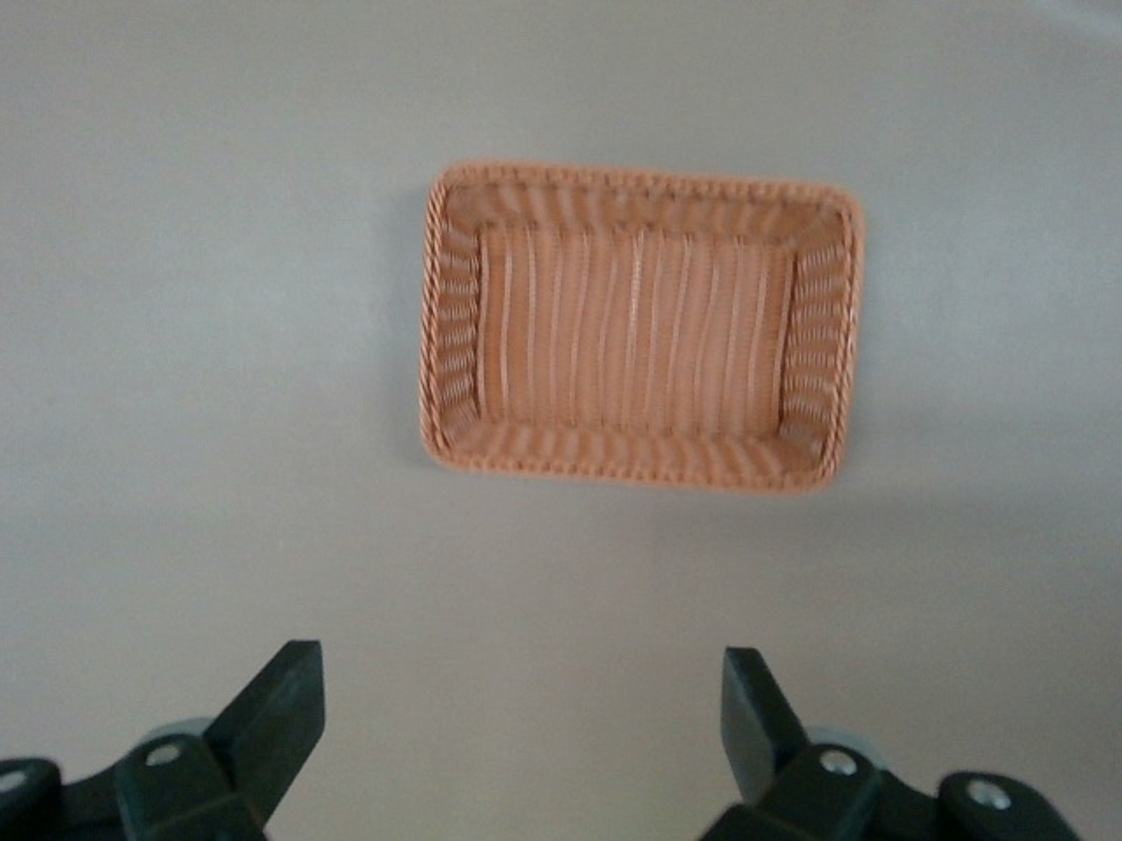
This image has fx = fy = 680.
the brown basket seen at (451, 333) real-world length: 13.5 in
camera-to-brown basket seen at (451, 333) distance: 22.3 in
the brown basket seen at (451, 333) width estimate: 9.6 in
